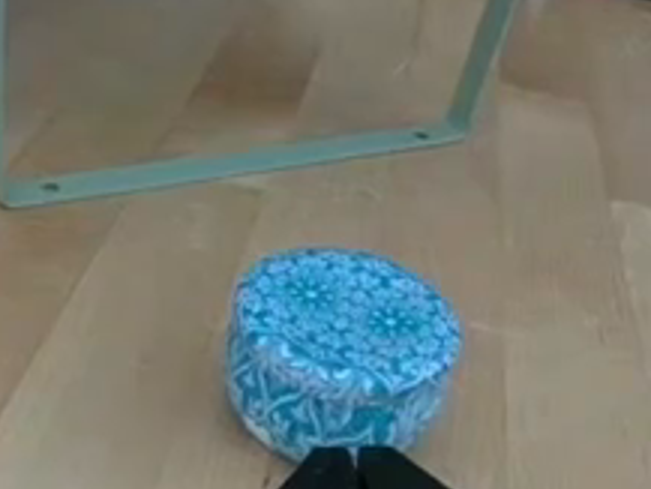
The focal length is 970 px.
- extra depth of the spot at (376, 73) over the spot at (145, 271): 18 cm
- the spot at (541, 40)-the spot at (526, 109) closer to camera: The spot at (526, 109)
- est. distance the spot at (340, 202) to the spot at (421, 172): 5 cm
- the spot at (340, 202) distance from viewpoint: 38 cm
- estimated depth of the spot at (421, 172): 42 cm
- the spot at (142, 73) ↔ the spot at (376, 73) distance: 12 cm
